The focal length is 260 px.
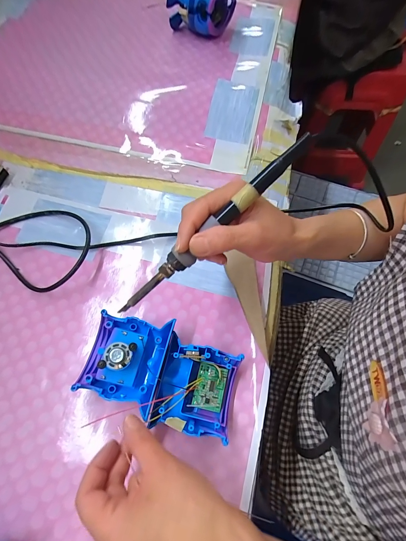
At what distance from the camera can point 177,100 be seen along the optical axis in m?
0.415

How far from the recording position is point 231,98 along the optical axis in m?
0.416

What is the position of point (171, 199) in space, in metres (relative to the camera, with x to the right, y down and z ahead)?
(-0.045, -0.099, 0.375)

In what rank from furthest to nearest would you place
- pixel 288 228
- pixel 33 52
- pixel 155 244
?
pixel 33 52 > pixel 155 244 > pixel 288 228

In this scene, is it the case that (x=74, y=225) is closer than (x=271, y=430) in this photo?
Yes

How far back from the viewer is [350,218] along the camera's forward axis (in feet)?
0.966

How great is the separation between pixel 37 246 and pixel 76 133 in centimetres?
19.7

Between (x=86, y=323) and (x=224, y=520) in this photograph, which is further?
(x=86, y=323)

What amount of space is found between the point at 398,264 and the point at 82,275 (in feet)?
1.171

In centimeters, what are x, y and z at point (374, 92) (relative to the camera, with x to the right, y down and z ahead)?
(56.7, -58.5, 88.5)

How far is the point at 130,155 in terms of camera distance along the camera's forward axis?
0.408m

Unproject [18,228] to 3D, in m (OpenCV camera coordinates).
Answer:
(-0.244, -0.055, 0.358)

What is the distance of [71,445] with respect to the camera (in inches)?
10.40

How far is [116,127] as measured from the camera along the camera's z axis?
16.45 inches

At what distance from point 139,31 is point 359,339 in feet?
1.965

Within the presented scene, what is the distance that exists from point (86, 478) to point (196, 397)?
11.0 centimetres

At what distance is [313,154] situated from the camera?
1040mm

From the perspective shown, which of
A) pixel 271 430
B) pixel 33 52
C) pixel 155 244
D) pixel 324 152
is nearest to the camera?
pixel 155 244

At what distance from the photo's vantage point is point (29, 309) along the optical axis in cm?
31.9

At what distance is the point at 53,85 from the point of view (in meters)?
0.439

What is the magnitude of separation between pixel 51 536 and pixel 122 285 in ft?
0.828

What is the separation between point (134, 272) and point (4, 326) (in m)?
0.162

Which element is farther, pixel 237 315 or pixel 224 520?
pixel 237 315
